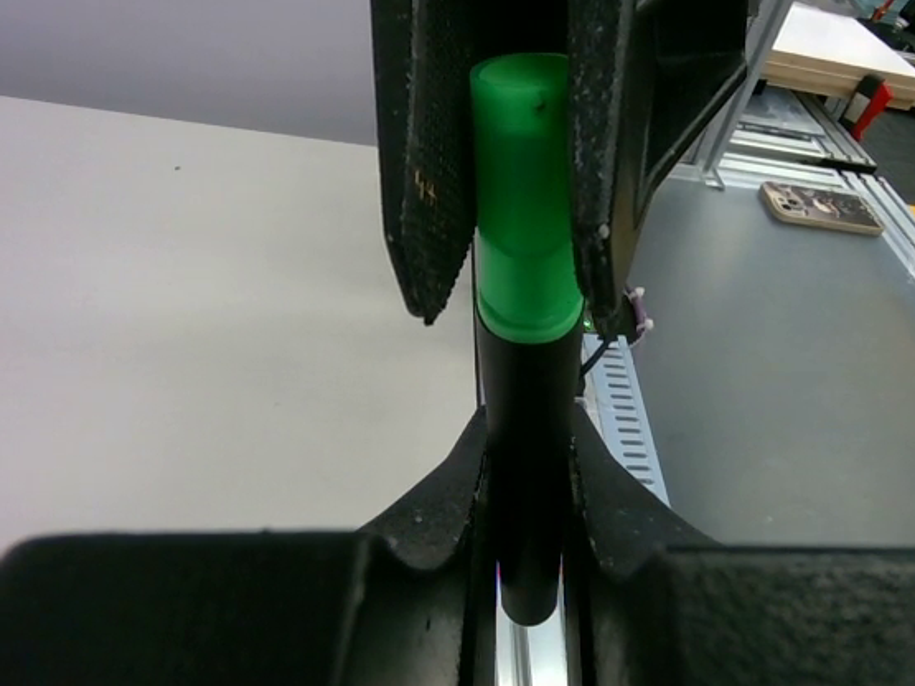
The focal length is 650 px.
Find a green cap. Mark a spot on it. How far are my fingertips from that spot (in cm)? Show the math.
Where the fingertips would meet: pixel (530, 419), depth ≈ 14.9 cm
Green cap: pixel (530, 299), depth ≈ 8.7 cm
Ahead = object depth - fingertip depth = 8.7 - 14.9 = -6.2 cm
Right of the fingertips ≈ 0.1 cm
Down from the fingertips ≈ -2.4 cm
Total distance = √(ahead² + right² + down²) = √((-6.2)² + 0.1² + (-2.4)²) = 6.6 cm
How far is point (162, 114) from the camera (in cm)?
69.9
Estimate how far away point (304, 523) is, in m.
0.386
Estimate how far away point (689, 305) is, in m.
0.614
